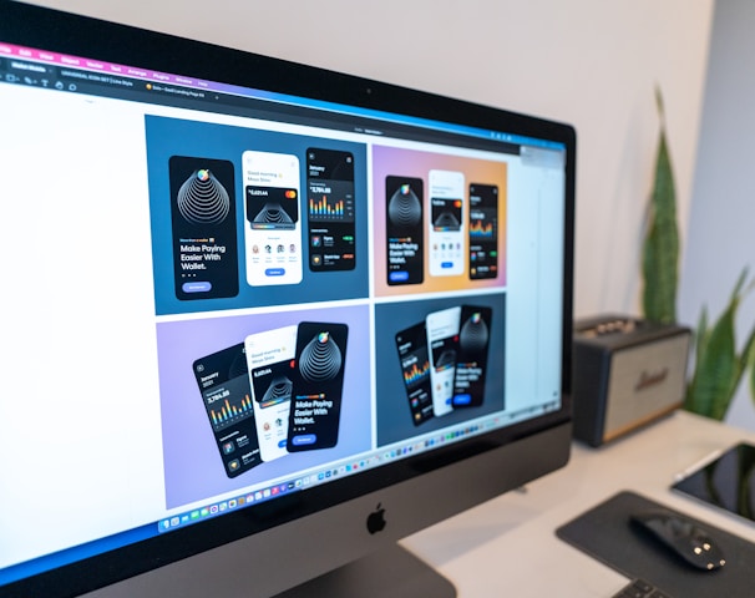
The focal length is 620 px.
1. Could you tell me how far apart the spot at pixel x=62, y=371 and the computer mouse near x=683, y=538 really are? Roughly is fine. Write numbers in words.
fifty-five centimetres
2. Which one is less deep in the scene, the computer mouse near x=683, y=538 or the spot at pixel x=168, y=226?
the spot at pixel x=168, y=226
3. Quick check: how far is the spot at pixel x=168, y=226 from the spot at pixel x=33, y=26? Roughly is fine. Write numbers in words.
thirteen centimetres
